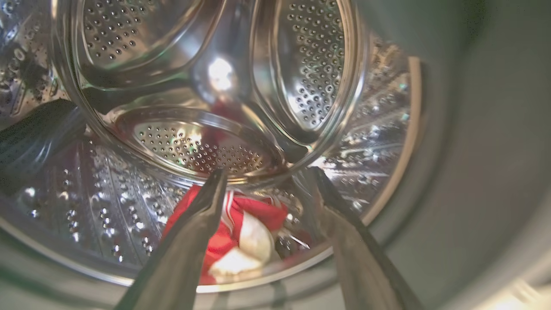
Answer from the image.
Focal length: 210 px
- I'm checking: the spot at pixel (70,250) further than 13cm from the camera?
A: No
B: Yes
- B
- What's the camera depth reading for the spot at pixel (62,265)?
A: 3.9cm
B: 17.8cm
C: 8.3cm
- B
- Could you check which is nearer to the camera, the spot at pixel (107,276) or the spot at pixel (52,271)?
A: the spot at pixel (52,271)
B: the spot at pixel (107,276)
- A
